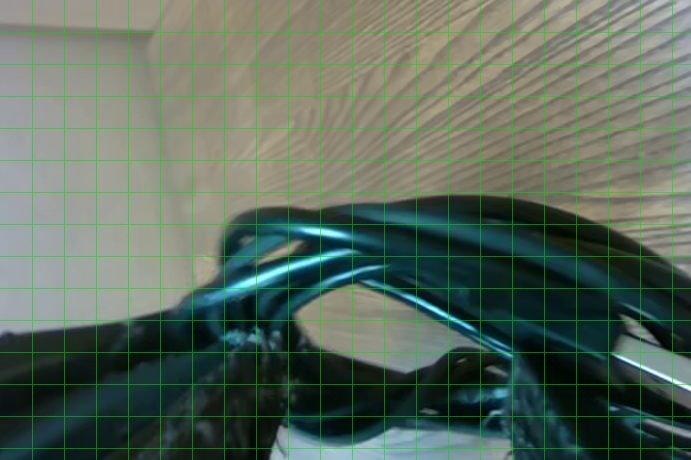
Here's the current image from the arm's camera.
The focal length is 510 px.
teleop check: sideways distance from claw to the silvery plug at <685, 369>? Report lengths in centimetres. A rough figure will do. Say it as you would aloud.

five centimetres to the right

